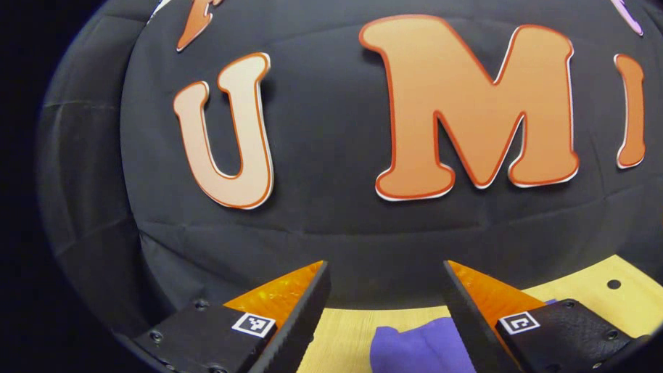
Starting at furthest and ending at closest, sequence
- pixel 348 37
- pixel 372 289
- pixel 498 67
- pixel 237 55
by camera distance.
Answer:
pixel 372 289 > pixel 237 55 > pixel 348 37 > pixel 498 67

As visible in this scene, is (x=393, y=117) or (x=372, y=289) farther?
(x=372, y=289)

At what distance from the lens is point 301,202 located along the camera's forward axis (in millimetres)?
405

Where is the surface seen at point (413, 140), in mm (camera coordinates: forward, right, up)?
(304, 113, 74)

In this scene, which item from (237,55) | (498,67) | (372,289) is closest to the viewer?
(498,67)

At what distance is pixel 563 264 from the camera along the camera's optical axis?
0.294m

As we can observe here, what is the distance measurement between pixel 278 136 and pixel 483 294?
369 mm

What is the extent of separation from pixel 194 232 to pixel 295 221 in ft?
1.085

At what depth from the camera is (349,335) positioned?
424mm

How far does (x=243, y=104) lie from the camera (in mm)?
369

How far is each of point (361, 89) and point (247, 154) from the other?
23.3 centimetres

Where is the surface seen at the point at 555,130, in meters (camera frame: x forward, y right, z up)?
(0.217, 0.331, 0.093)

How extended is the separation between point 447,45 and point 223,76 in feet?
1.283

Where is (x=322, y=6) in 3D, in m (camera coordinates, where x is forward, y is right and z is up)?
(0.277, -0.038, 0.336)

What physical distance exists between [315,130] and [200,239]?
0.449m

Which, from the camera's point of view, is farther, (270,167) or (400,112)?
(270,167)

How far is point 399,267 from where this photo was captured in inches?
15.80

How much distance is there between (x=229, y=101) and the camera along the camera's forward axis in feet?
1.269

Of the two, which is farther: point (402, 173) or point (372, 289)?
point (372, 289)

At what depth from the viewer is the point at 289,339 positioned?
7.3 cm

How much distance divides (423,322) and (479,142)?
17.31 inches

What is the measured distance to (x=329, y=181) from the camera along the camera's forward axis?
1.241ft

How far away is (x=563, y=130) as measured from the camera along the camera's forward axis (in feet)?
0.690
